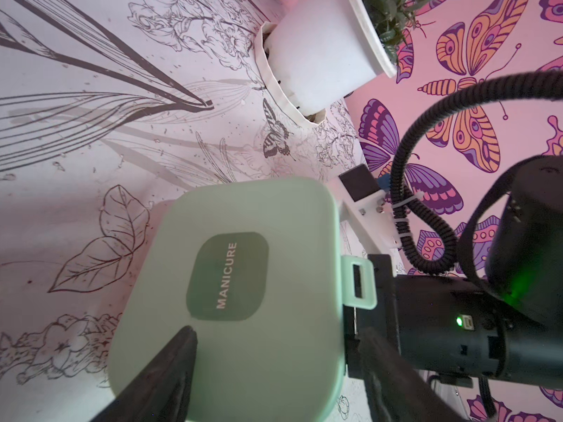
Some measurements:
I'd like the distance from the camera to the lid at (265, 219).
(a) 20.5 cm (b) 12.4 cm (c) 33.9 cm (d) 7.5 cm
b
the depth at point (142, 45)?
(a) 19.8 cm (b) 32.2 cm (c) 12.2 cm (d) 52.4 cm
a
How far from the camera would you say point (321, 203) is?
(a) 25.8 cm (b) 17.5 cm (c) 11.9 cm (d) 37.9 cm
c
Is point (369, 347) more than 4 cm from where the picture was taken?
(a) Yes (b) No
a
